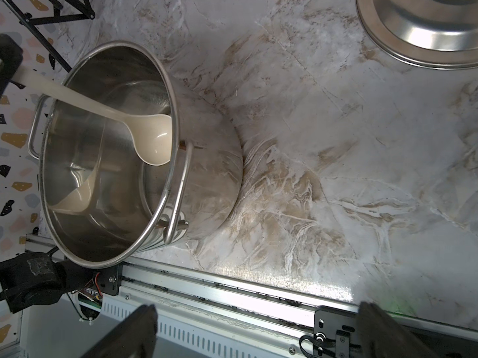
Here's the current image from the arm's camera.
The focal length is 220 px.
From the end effector fingertips to the cream spoon at pixel <153, 135> it is 33.7 cm.
Distance from the claw tips to the flat steel lid at pixel <461, 32> is estimated at 37.1 cm.
Relative to my fingers, the large steel pot at pixel <208, 157> is on my left.
